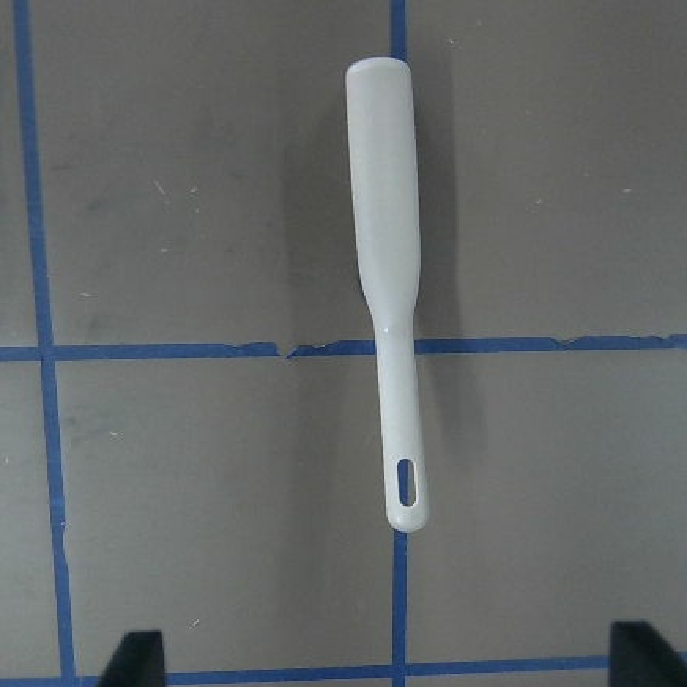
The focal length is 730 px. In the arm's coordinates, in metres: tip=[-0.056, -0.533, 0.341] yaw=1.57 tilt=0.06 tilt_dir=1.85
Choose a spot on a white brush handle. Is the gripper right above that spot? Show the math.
White brush handle: pixel (378, 82)
Spot straight below the gripper: (321, 421)
Offset right in the image: about 0.036 m
Offset up in the image: about 0.204 m
Image right, in the arm's axes = (cos(yaw), sin(yaw)) = (cos(1.57), sin(1.57)) = (0.001, 1.000)
Image up, in the arm's axes = (-sin(yaw), cos(yaw)) = (-1.000, 0.001)
Move = offset right * image right + offset up * image up = 0.036 * (0.001, 1.000) + 0.204 * (-1.000, 0.001) = (-0.204, 0.036) m
Goal = tip + move = (-0.056, -0.533) + (-0.204, 0.036) = (-0.260, -0.497) m
Distance to move = sqrt((-0.204)^2 + 0.036^2) = 0.207 m
Lined up (within 0.02 m)? 0.207 >= 0.02, so no
